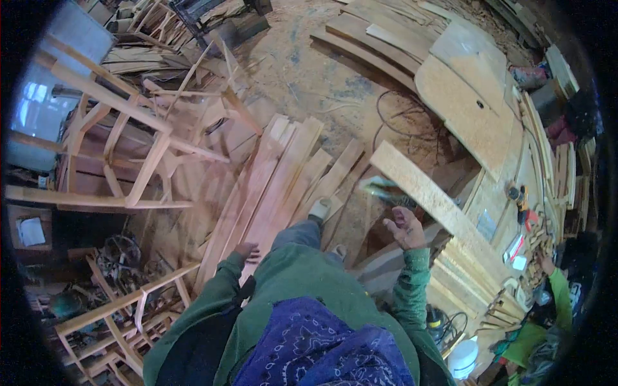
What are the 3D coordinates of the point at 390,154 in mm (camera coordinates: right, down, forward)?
(252, -91, 552)

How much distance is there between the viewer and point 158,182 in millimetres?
1419

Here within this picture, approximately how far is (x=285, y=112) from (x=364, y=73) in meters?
0.716

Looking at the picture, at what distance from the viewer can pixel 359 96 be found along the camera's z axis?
1367 millimetres

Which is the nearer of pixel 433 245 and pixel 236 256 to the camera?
pixel 236 256

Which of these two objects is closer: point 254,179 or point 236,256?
point 236,256

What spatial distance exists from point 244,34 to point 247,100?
2.724 feet

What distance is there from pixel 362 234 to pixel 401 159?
0.835 meters

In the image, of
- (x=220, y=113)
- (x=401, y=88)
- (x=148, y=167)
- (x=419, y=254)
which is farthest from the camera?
(x=401, y=88)

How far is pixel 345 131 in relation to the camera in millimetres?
1339

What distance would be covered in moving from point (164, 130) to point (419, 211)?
1245 mm

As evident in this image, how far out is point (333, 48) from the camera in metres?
1.385

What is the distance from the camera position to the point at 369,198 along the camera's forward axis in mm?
1304

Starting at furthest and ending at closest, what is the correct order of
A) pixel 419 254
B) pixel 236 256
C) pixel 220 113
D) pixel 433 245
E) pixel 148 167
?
pixel 220 113 > pixel 148 167 > pixel 433 245 > pixel 236 256 > pixel 419 254

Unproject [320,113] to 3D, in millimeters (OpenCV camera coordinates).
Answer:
(101, -518, 1361)

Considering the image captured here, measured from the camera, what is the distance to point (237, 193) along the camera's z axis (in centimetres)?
133.2

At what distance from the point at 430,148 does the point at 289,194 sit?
1.087 m

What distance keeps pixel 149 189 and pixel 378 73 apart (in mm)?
2226

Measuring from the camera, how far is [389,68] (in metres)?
1.250

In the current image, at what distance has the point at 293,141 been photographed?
1.298m

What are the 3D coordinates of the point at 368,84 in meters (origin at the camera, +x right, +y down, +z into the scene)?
(0.493, -0.792, 1.356)

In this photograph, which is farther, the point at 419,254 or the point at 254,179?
the point at 254,179

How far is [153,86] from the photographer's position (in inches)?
36.97
